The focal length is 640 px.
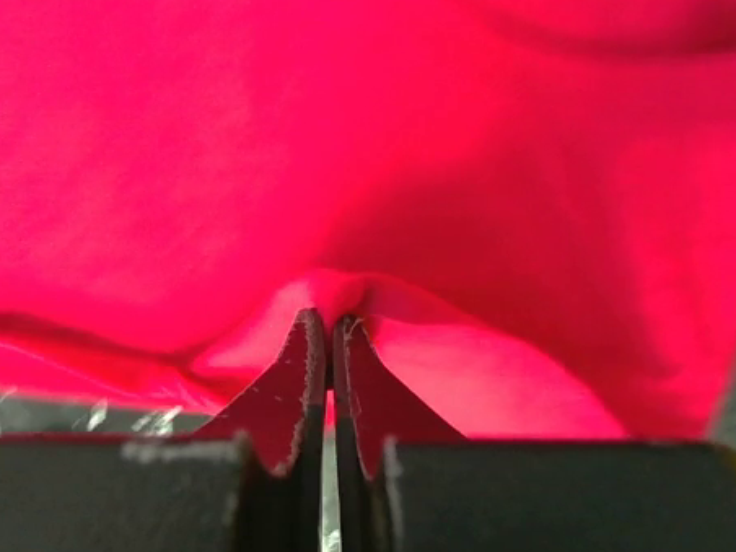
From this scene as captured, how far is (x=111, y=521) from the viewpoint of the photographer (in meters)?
0.032

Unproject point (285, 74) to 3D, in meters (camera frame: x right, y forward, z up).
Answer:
(-0.028, 0.213, 0.069)

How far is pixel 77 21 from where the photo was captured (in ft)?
0.777

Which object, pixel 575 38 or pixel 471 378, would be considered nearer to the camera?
pixel 575 38

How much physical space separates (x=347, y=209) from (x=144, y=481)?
0.198m

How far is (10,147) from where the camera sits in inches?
11.00

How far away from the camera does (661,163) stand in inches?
7.21

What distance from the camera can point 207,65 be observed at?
0.223 meters

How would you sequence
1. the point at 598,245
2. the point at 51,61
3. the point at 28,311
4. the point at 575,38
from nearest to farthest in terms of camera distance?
the point at 575,38
the point at 598,245
the point at 51,61
the point at 28,311

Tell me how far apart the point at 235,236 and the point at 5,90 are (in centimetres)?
12.5

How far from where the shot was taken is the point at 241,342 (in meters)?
0.273

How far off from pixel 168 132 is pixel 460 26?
0.395ft

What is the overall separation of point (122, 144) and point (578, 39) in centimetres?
17.6

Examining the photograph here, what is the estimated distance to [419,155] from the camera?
20.7 cm

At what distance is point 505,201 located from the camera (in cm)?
20.5

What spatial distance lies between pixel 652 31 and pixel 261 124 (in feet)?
0.418

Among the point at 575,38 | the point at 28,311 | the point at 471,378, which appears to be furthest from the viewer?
the point at 28,311

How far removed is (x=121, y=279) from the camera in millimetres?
287

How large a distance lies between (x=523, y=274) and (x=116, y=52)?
0.172 metres

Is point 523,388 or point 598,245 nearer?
point 598,245

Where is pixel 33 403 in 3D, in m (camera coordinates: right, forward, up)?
(-0.198, 0.370, -0.075)

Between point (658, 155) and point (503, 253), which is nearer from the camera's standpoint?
point (658, 155)

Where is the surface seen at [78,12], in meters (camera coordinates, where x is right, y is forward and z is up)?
(-0.111, 0.234, 0.102)
